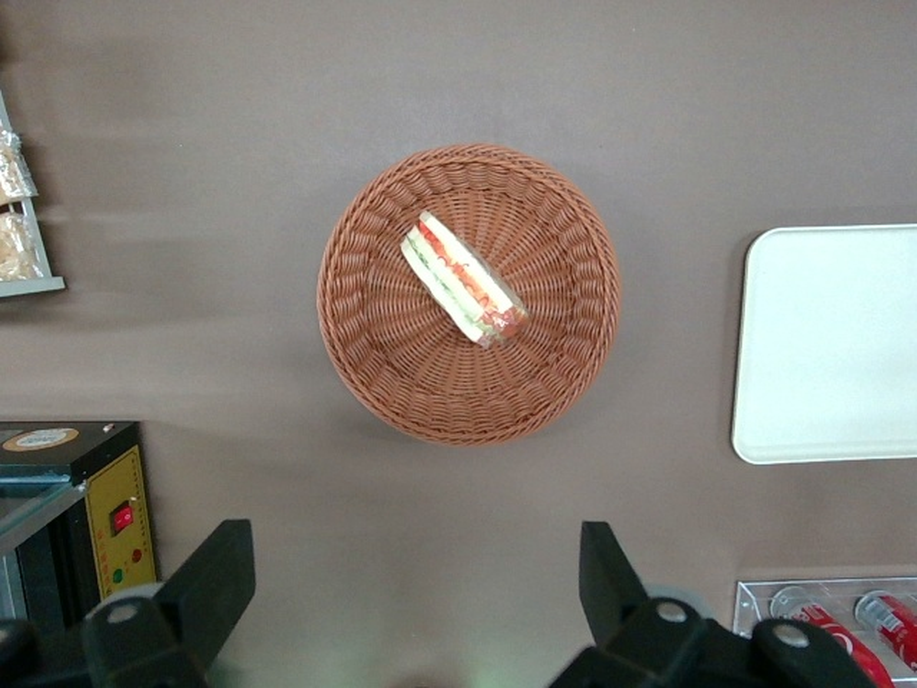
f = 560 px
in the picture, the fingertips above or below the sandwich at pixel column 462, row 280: Below.
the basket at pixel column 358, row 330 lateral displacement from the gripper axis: 9 cm to the left.
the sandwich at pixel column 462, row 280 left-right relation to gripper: Right.
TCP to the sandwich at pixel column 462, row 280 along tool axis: 33 cm.
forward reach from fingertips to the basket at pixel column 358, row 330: 42 cm.
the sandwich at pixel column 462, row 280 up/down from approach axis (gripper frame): 6 cm up.
